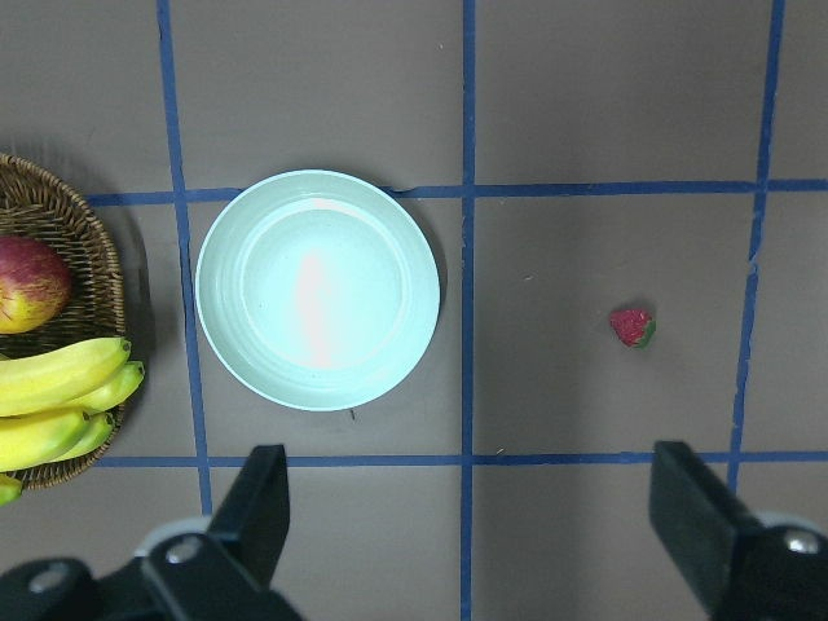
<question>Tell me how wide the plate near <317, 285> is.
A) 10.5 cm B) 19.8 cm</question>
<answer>B)</answer>
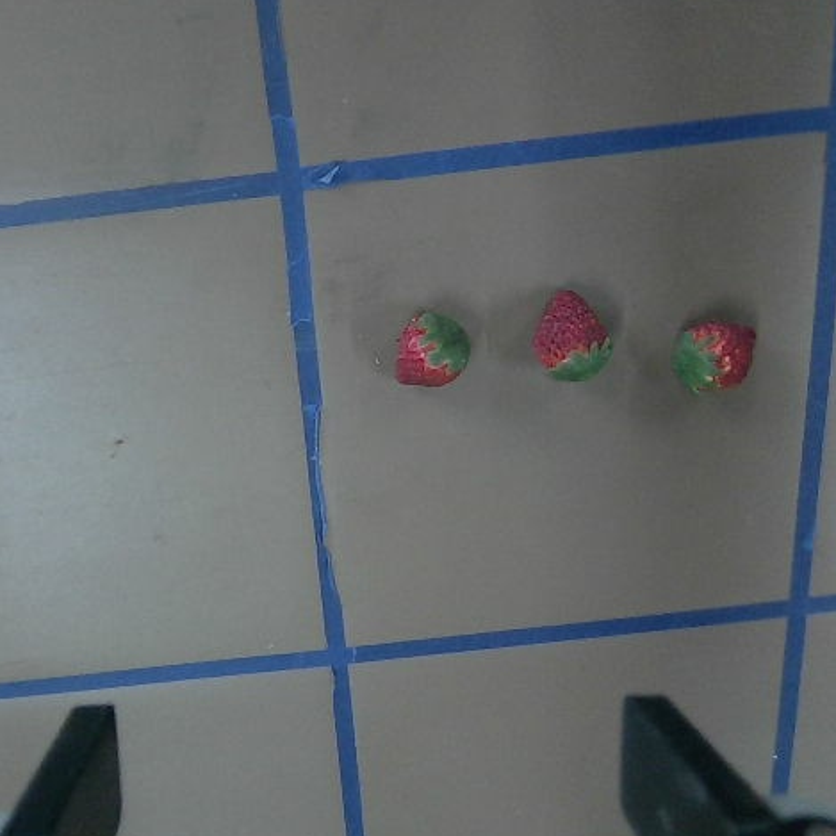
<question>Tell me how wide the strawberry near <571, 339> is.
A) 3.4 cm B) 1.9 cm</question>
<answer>A)</answer>
